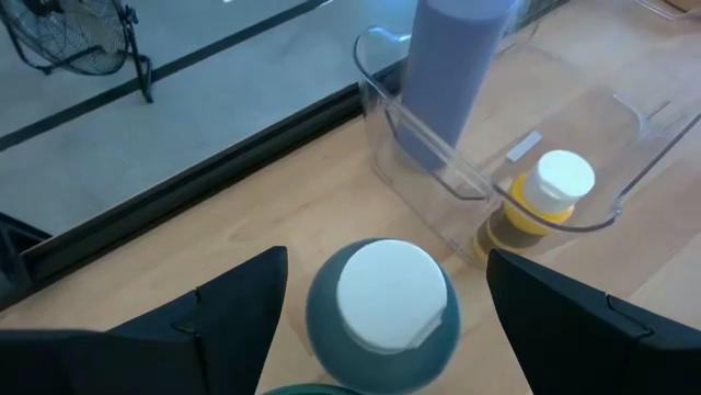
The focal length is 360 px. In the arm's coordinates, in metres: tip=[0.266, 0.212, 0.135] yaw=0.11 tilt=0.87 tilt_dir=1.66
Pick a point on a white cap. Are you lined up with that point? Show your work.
White cap: at (382, 302)
Spot straight below the gripper: (386, 262)
Gap right in the picture ≈ -0.004 m
Gap up in the picture ≈ -0.016 m
Picture right, in the arm's axes = (cos(yaw), sin(yaw)) = (cos(0.11), sin(0.11)) = (0.994, 0.110)
Picture up, in the arm's axes = (-sin(yaw), cos(yaw)) = (-0.110, 0.994)
Move = gap right · picture right + gap up · picture up = -0.004 · (0.994, 0.110) + (-0.016) · (-0.110, 0.994) = (-0.002, -0.016) m
New position = tip + move = (0.266, 0.212) + (-0.002, -0.016) = (0.264, 0.196) m
Length of the move = √((-0.002)² + (-0.016)²) = 0.016 m
Lined up (within 0.02 m)? 0.016 < 0.02, so yes
